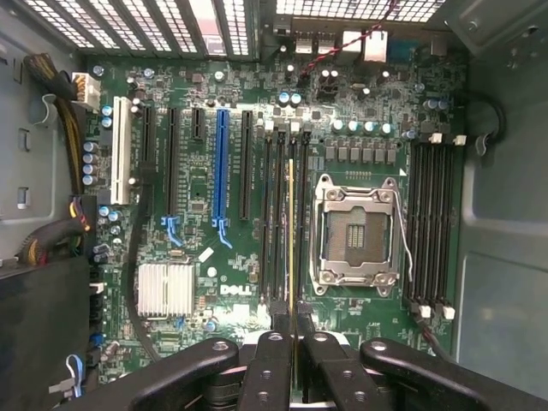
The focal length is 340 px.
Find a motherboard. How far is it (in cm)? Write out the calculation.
Position in the image: (318, 224)
Endpoints: (98, 220), (458, 207)
Apparent size = sqrt((458 - 98)^2 + (220 - 207)^2) = 360 px
Real size: about 30.3 cm
Depth = focal length * real size / apparent size = 340 * 30.3 / 360 = 28.6 cm
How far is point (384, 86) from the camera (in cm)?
28.6
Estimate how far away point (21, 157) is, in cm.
21.9
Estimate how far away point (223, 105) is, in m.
0.283
